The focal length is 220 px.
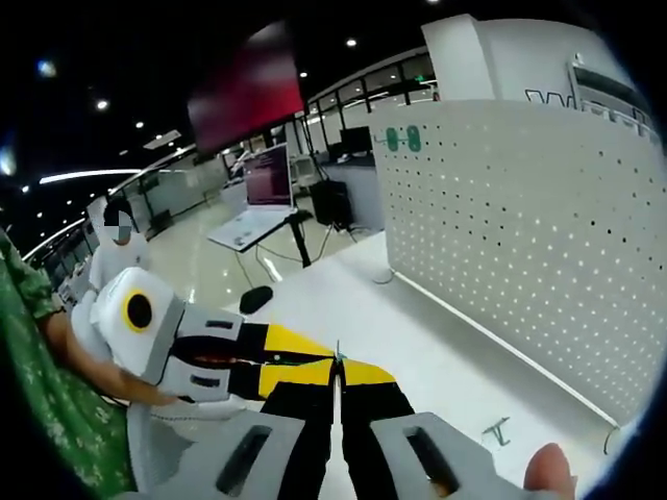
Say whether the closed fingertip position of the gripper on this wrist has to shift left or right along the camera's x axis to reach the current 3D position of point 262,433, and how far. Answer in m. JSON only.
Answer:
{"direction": "left", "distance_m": 0.034}

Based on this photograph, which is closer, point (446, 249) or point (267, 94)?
point (446, 249)

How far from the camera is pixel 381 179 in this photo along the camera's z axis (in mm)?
420

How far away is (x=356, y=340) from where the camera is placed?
38.8 cm

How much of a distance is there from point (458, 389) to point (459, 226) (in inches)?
9.97

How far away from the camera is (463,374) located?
0.890ft

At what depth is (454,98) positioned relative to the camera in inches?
68.42

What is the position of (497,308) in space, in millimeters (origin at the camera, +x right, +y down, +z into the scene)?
(260, 84, 281)

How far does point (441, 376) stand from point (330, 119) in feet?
18.218

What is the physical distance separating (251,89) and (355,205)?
211.5 centimetres

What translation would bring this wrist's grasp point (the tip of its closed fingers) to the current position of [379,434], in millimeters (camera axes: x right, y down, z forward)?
(1, -5, -81)

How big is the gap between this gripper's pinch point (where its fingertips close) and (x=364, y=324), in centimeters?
30.2

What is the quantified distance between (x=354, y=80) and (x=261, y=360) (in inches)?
203.54

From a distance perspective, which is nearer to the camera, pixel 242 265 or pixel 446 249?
pixel 446 249

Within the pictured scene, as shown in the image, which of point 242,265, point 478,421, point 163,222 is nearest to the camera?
point 478,421

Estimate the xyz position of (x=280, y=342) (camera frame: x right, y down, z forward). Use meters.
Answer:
(-0.037, 0.056, 0.134)

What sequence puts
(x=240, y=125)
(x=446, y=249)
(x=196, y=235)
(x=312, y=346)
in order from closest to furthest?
1. (x=312, y=346)
2. (x=446, y=249)
3. (x=240, y=125)
4. (x=196, y=235)

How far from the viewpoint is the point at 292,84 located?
0.442 m

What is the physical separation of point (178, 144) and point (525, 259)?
687.1 centimetres

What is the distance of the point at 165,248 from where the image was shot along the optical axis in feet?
13.497

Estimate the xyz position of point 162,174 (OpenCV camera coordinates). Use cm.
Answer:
(-489.5, -232.1, 436.4)

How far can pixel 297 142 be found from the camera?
568.3 centimetres

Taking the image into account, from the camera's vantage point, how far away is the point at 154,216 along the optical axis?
460.4 cm

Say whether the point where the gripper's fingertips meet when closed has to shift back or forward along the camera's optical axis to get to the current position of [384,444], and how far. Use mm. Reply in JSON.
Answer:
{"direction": "back", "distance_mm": 85}

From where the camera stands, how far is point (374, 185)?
2.145m

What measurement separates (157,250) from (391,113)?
5.973 metres
